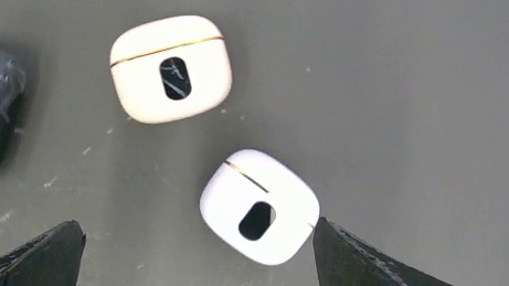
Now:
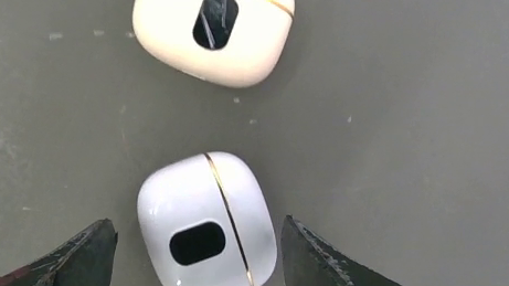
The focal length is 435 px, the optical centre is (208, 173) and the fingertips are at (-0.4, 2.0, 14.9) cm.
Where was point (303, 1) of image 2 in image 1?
[225, 16]
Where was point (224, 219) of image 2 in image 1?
[264, 195]
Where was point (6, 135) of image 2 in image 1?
[98, 230]
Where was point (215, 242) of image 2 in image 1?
[268, 213]
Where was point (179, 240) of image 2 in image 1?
[244, 225]
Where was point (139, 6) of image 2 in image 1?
[123, 100]
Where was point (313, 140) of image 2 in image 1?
[291, 101]
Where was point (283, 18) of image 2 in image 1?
[216, 44]
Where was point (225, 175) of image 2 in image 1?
[247, 166]
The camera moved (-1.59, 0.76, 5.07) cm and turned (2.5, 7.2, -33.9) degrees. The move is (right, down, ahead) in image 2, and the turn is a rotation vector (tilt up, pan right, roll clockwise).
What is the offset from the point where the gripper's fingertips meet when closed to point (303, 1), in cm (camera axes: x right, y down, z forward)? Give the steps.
In image 1: (225, 16)
Lens distortion: small
With the camera's turn undone = (225, 16) rotated by (-2.5, -7.2, 33.9) degrees = (251, 57)
Disparity in y = 57 − 1 = 56 px
Pixels from centre = 57 − 173 = -116 px
Depth = (focal length × move down − pixels from centre × move ahead) ÷ disparity = (435 × 0.76 − (-116) × 5.07) ÷ 56 = (330.6 − (-588.12)) ÷ 56 = 918.72 ÷ 56 = 16.4 cm
Right of the camera = (x − centre x) × depth ÷ focal length = (303 − 208) × 16.4 ÷ 435 = 3.6 cm
Down from the camera = (y − centre y) × depth ÷ focal length = (1 − 173) × 16.4 ÷ 435 = -6.5 cm
From the fingertips = (right, down, depth) − fingertips = (3.6, -6.5, 16.4) − (-0.4, 2.0, 14.9) = (4.0, -8.5, 1.5) cm
Between the fingers? no
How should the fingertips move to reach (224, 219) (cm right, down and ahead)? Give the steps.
In image 1: (264, 195)
Lens distortion: small
With the camera's turn undone = (264, 195) rotated by (-2.5, -7.2, 33.9) degrees = (185, 225)
Disparity in x = 185 − 224 = -39 px
Pixels from centre = 185 − 208 = -23 px
Depth = (focal length × move right − pixels from centre × move ahead) ÷ disparity = (435 × (-1.59) − (-23) × 5.07) ÷ (-39) = (-691.65 − (-116.61)) ÷ (-39) = -575.04 ÷ (-39) = 14.7 cm
Right of the camera = (x − centre x) × depth ÷ focal length = (224 − 208) × 14.7 ÷ 435 = 0.5 cm
Down from the camera = (y − centre y) × depth ÷ focal length = (219 − 173) × 14.7 ÷ 435 = 1.6 cm
From the fingertips = (right, down, depth) − fingertips = (0.5, 1.6, 14.7) − (-0.4, 2.0, 14.9) = (0.9, -0.4, -0.2) cm
Between the fingers? yes
